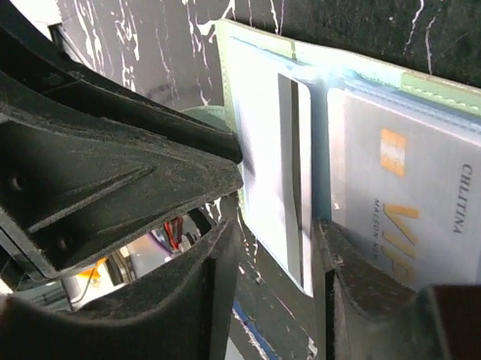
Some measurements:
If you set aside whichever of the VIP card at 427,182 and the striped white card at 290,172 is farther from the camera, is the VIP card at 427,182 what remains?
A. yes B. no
A.
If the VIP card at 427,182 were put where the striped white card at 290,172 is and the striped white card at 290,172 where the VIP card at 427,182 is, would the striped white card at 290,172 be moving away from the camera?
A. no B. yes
A.
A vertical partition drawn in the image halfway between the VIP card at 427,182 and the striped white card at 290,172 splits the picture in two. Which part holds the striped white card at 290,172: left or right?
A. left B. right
A.
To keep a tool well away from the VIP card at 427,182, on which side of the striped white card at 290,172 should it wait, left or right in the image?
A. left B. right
A.
